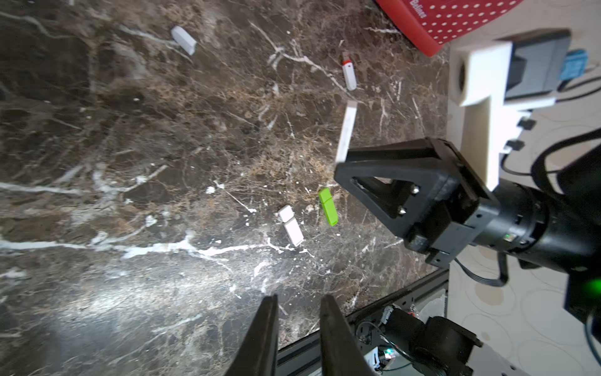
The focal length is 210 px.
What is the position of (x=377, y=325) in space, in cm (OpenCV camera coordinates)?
(15.9, 25.6, 42.0)

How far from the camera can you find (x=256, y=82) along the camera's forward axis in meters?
0.263

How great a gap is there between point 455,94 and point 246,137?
0.208 meters

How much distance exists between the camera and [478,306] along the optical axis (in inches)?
22.69

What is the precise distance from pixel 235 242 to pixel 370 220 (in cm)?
26.1

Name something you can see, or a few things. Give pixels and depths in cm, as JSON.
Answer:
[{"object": "small loose white cap", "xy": [183, 39], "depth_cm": 20.5}]

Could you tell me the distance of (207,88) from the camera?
0.233 meters

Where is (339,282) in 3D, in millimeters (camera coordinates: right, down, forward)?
(73, 154, 367)

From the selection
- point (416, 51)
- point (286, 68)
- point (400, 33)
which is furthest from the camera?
point (416, 51)

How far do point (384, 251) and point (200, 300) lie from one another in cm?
35.1

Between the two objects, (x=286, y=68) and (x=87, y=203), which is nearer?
(x=87, y=203)

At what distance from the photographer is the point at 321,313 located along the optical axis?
3.37 inches

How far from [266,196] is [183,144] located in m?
0.111

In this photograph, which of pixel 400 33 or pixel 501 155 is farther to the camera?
pixel 400 33

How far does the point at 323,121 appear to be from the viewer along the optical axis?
32.7cm

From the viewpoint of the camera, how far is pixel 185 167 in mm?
224

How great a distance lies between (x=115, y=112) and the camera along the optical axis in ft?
0.624

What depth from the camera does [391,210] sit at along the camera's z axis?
18.8 cm
